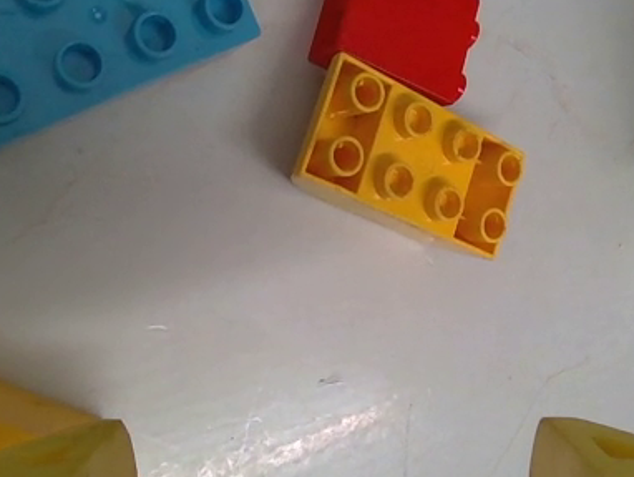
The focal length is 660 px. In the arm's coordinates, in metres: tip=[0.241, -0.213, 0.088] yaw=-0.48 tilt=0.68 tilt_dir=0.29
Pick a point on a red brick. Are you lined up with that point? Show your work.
Red brick: at (395, 20)
Spot straight below the gripper: (181, 359)
Offset right in the picture ≈ 0.051 m
Offset up in the picture ≈ 0.083 m
Picture right, in the arm's axes = (cos(yaw), sin(yaw)) = (cos(-0.48), sin(-0.48)) = (0.887, -0.462)
Picture up, in the arm's axes = (-sin(yaw), cos(yaw)) = (0.462, 0.887)
Move = offset right × picture right + offset up × picture up = 0.051 × (0.887, -0.462) + 0.083 × (0.462, 0.887) = (0.084, 0.050) m
Target = tip + move = (0.241, -0.213) + (0.084, 0.050) = (0.325, -0.163) m
Distance to move = √(0.084² + 0.050²) = 0.098 m
Lined up (within 0.02 m)? 0.098 ≥ 0.02, so no
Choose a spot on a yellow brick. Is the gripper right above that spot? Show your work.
Yellow brick: at (412, 153)
Spot straight below the gripper: (181, 359)
Offset right in the picture ≈ 0.053 m
Offset up in the picture ≈ 0.049 m
Picture right, in the arm's axes = (cos(yaw), sin(yaw)) = (cos(-0.48), sin(-0.48)) = (0.887, -0.462)
Picture up, in the arm's axes = (-sin(yaw), cos(yaw)) = (0.462, 0.887)
Move = offset right × picture right + offset up × picture up = 0.053 × (0.887, -0.462) + 0.049 × (0.462, 0.887) = (0.070, 0.019) m
Target = tip + move = (0.241, -0.213) + (0.070, 0.019) = (0.311, -0.194) m
Distance to move = √(0.070² + 0.019²) = 0.073 m
Lined up (within 0.02 m)? 0.073 ≥ 0.02, so no
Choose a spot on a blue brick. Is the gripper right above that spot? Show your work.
Blue brick: at (72, 20)
Spot straight below the gripper: (181, 359)
Offset right in the picture ≈ -0.028 m
Offset up in the picture ≈ 0.072 m
Picture right, in the arm's axes = (cos(yaw), sin(yaw)) = (cos(-0.48), sin(-0.48)) = (0.887, -0.462)
Picture up, in the arm's axes = (-sin(yaw), cos(yaw)) = (0.462, 0.887)
Move = offset right × picture right + offset up × picture up = -0.028 × (0.887, -0.462) + 0.072 × (0.462, 0.887) = (0.008, 0.077) m
Target = tip + move = (0.241, -0.213) + (0.008, 0.077) = (0.249, -0.136) m
Distance to move = √(0.008² + 0.077²) = 0.077 m
Lined up (within 0.02 m)? 0.077 ≥ 0.02, so no
